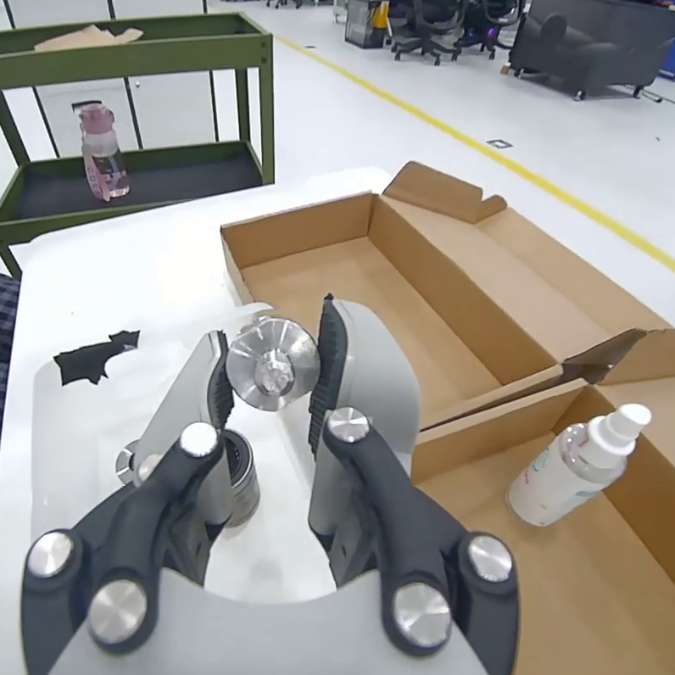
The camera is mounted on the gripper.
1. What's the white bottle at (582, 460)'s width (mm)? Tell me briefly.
41 mm wide.
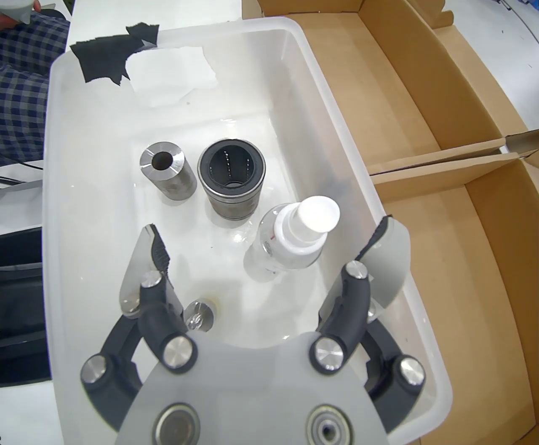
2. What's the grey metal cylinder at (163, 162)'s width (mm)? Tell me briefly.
35 mm wide.
